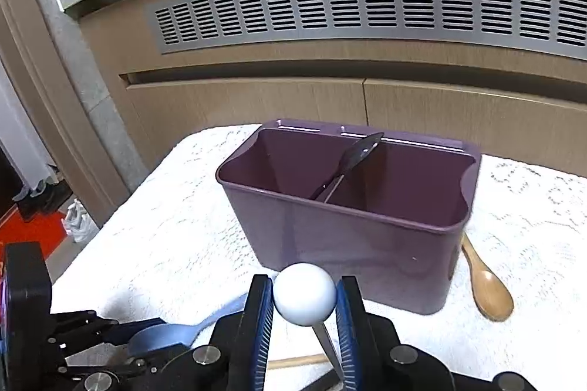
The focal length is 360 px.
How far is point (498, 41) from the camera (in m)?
0.282
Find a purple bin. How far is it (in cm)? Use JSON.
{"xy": [391, 225], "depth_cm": 21.3}
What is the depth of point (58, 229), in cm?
131.8
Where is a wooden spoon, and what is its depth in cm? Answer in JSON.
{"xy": [492, 296], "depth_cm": 24.9}
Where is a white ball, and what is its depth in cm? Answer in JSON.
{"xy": [303, 289], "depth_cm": 11.4}
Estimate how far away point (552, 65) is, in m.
0.268
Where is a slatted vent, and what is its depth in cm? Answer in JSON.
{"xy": [502, 6], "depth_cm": 25.8}
